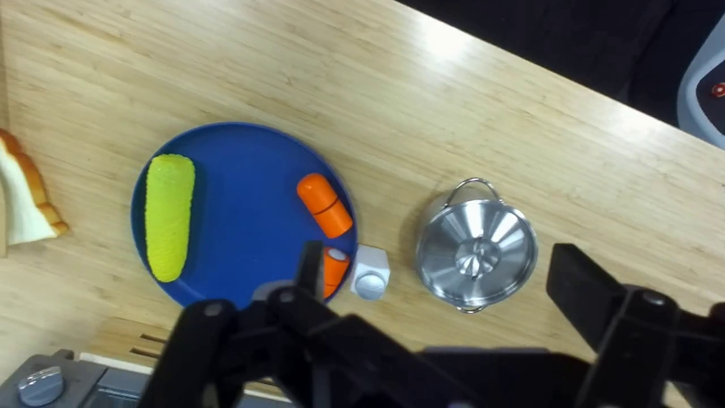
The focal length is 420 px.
**Judging from the image, how far is the spot at pixel (706, 114) from the carrot seen at (336, 265)? Tell me briefly.**
Around 107.8 centimeters.

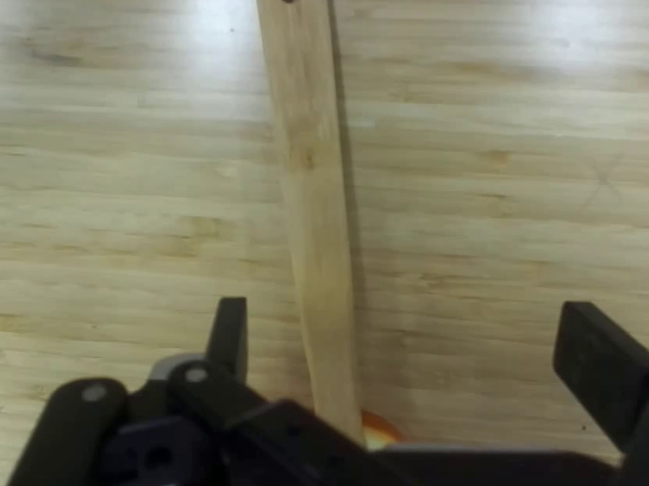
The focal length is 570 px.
**Judging from the image, how far is the spot at pixel (271, 293) from the wooden spatula seen at (314, 193)? Tell me briefly.**
Around 4.8 centimeters.

